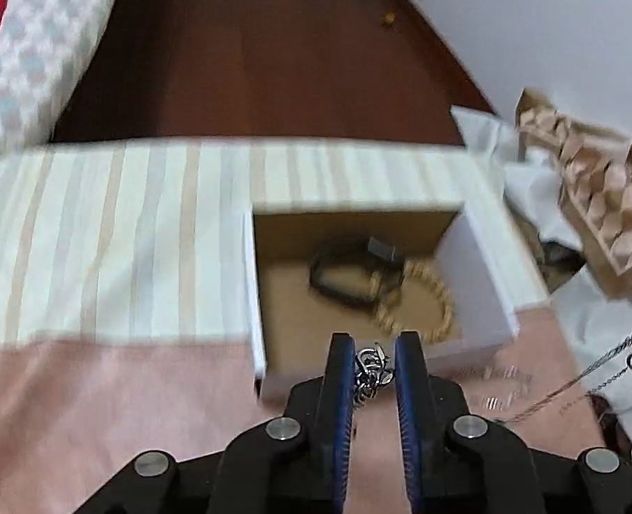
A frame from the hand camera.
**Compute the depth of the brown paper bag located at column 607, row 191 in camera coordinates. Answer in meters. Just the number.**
0.710

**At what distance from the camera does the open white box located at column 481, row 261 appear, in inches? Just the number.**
12.3

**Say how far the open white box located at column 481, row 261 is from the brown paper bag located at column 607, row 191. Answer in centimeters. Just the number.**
61.7

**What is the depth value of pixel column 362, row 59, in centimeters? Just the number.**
137.0

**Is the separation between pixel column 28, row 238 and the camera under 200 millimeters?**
no

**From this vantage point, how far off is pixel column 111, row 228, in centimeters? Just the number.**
34.8

